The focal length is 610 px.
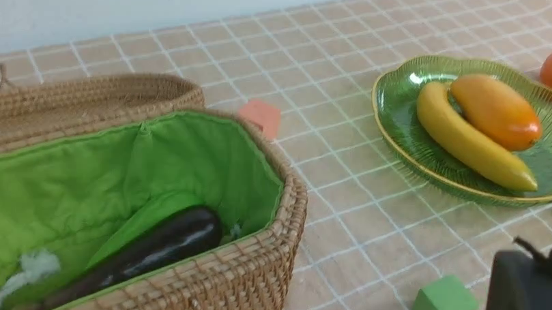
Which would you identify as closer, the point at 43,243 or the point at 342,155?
the point at 43,243

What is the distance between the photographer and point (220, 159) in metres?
0.492

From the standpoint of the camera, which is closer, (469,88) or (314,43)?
(469,88)

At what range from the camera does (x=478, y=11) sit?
1017 millimetres

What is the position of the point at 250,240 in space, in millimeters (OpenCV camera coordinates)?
(-17, 55, 398)

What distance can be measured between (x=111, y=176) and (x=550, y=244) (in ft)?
1.407

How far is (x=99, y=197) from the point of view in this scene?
49.2 cm

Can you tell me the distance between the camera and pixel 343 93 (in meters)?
0.777

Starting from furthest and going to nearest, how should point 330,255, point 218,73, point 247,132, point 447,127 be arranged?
point 218,73
point 447,127
point 330,255
point 247,132

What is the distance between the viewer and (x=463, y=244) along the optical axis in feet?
1.972

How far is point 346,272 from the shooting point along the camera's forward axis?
1.819 ft

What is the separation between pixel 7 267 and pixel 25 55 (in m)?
0.370

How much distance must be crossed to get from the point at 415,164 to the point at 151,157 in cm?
28.0

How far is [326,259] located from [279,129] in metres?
0.190

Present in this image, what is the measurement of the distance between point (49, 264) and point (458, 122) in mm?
430

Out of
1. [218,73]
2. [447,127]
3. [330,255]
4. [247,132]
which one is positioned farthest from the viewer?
[218,73]

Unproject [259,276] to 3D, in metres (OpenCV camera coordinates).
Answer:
(-0.010, 0.078, 0.395)

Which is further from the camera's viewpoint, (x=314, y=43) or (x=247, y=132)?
(x=314, y=43)

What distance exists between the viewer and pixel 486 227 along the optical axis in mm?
621

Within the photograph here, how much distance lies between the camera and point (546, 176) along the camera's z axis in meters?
0.656

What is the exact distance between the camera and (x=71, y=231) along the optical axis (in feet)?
1.608

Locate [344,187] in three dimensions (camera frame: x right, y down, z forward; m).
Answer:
(0.071, 0.034, 0.641)

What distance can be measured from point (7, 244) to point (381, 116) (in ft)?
1.379
